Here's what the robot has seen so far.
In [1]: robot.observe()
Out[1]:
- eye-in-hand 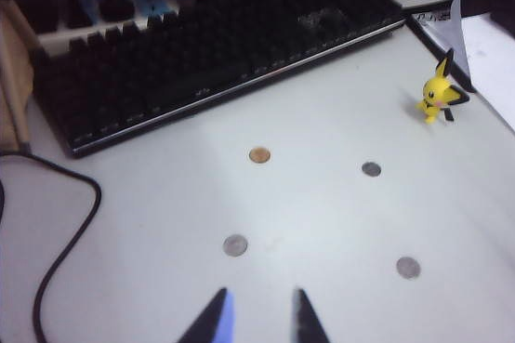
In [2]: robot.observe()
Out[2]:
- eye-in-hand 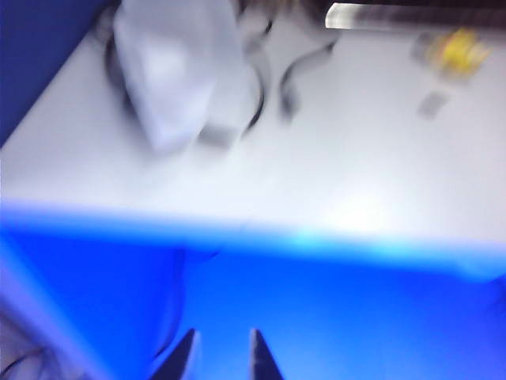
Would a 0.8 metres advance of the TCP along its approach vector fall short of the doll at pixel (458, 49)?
no
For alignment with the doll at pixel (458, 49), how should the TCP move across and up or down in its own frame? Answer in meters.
right: 0.21 / up: 0.03
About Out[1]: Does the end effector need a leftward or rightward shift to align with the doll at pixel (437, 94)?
right
